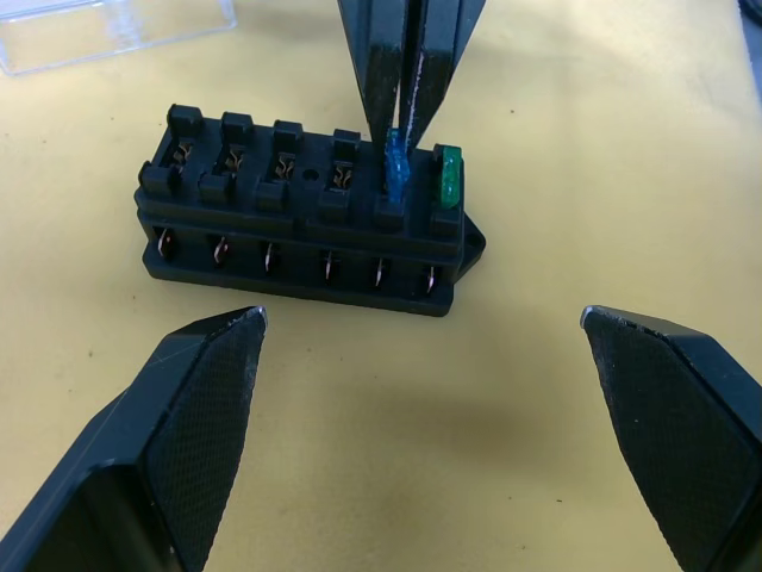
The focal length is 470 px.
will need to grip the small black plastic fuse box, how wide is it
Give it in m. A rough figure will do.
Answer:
Approximately 0.05 m.
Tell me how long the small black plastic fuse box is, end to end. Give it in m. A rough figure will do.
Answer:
Approximately 0.10 m.
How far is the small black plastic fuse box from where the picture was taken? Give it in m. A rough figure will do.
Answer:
Approximately 0.12 m.
